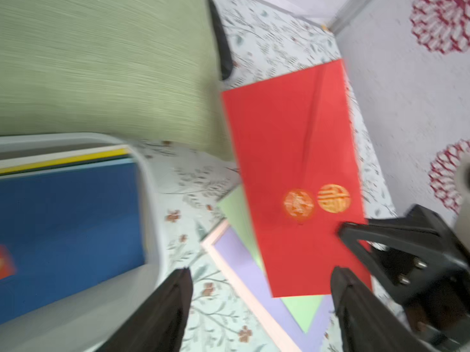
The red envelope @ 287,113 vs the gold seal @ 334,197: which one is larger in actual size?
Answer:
the red envelope
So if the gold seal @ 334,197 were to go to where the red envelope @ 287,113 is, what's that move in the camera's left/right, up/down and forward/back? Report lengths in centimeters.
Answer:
3.9cm left, then 6.5cm up, then 0.0cm back
